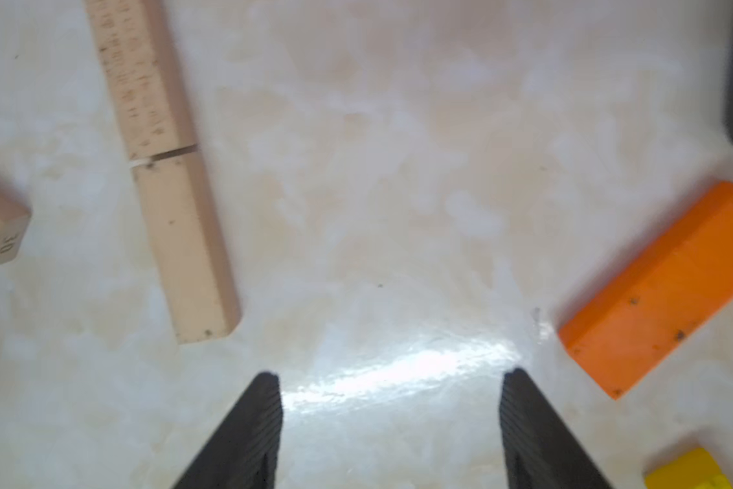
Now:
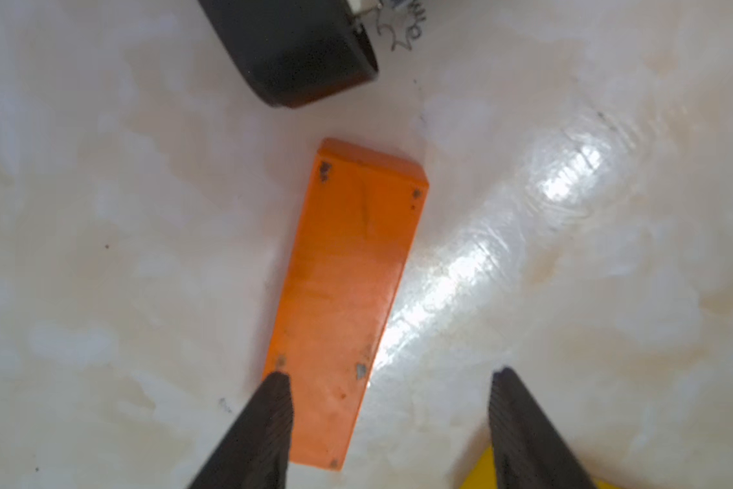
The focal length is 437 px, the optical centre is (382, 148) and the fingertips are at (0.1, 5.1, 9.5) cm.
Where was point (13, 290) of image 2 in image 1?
[466, 161]
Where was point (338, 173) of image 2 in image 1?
out of view
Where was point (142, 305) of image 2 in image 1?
[535, 215]
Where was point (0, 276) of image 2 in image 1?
[469, 149]
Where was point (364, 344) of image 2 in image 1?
[692, 319]
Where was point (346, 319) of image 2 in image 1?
[691, 296]
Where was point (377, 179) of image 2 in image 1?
out of view
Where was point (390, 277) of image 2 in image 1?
out of view
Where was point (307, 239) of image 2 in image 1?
[701, 231]
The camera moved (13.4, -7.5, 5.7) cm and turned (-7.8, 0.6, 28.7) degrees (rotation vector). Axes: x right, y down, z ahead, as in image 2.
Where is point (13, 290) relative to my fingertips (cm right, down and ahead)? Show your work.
Same point in image 1: (466, 161)
Lens distortion: small
With the camera's turn undone = (466, 161) rotated by (7.8, -0.6, -28.7) degrees = (444, 62)
Parallax in x = 444 − 13 = 431 px
Pixels from centre = 444 − 382 = 62 px
Depth = (focal length × move right − pixels from centre × move ahead) ÷ parallax = (437 × 13.4 − 62 × 5.7) ÷ 431 = (5855.8 − 353.4) ÷ 431 = 5502.4 ÷ 431 = 12.8 cm
Right of the camera ≈ -10.9 cm
Down from the camera ≈ 3.9 cm
From the fingertips = (right, down, depth) − fingertips = (-10.9, 3.9, 12.8) − (0.1, 5.1, 9.5) = (-11.0, -1.2, 3.3) cm
Would the fingertips close on that exact spot? no
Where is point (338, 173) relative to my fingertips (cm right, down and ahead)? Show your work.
Same point in image 1: out of view, so can't triangulate
Estimated depth ≈ 10.6 cm
Right of the camera = (x − centre x) × depth ÷ focal length = (338 − 382) × 10.6 ÷ 437 = -1.1 cm
Down from the camera = (y − centre y) × depth ÷ focal length = (173 − 148) × 10.6 ÷ 437 = 0.6 cm
From the fingertips = (right, down, depth) − fingertips = (-1.1, 0.6, 10.6) − (0.1, 5.1, 9.5) = (-1.2, -4.5, 1.1) cm
Would the fingertips close on that exact spot? no
